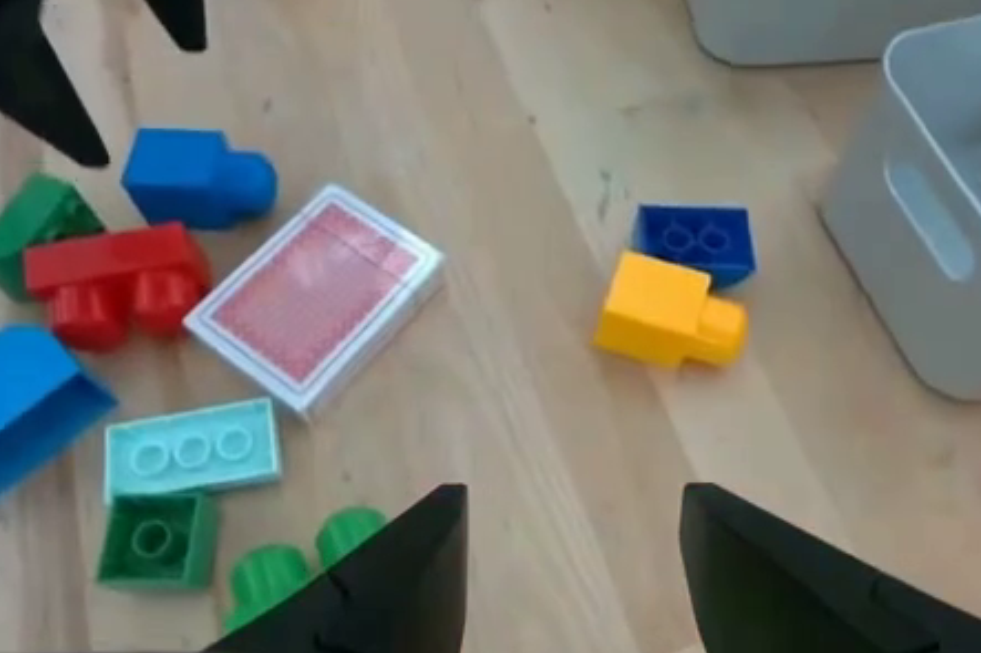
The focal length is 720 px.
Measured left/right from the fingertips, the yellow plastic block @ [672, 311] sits 5.5 centimetres to the right.
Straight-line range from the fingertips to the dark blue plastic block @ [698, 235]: 22.9 centimetres.
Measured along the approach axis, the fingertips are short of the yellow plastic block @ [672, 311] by 17.7 centimetres.
